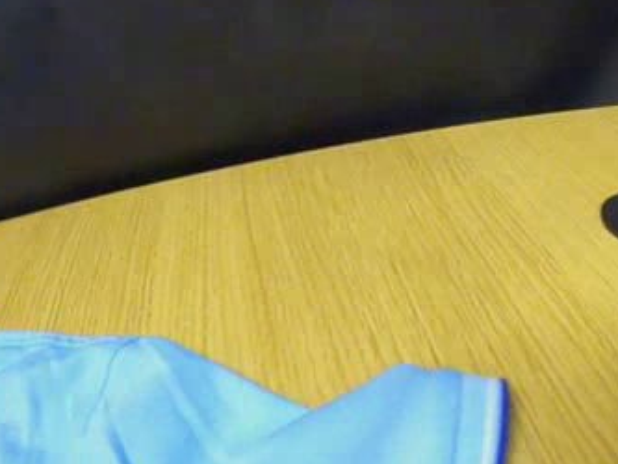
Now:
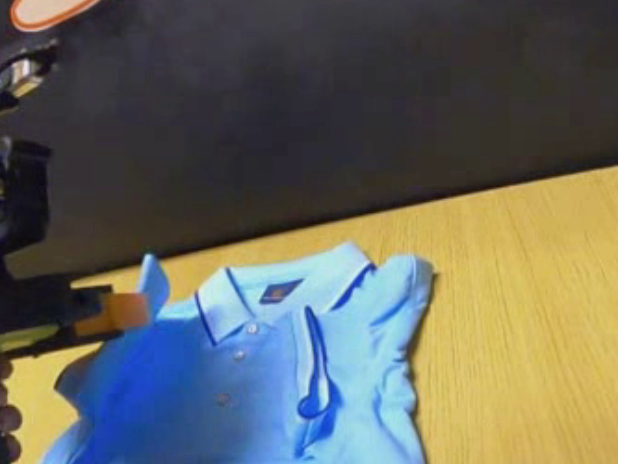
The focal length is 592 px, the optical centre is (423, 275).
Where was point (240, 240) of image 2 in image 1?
out of view
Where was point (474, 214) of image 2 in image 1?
[172, 222]
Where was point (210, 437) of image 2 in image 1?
out of view
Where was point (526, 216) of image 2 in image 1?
[264, 226]
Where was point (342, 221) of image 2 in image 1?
out of view
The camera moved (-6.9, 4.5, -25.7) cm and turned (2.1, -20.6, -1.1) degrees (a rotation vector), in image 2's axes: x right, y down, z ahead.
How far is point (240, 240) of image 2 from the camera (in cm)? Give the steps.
In image 1: out of view, so can't triangulate
Depth ≈ 63.2 cm
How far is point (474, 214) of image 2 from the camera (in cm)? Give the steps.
In image 1: (172, 222)
Lens distortion: too large to triangulate
Depth ≈ 56.8 cm
